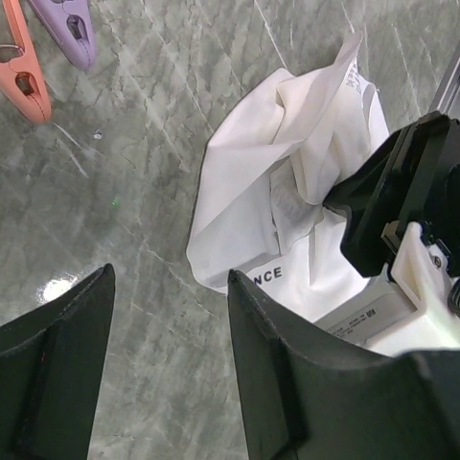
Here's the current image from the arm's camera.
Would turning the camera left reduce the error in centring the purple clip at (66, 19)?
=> yes
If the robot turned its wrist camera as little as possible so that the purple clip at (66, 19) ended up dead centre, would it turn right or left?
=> left
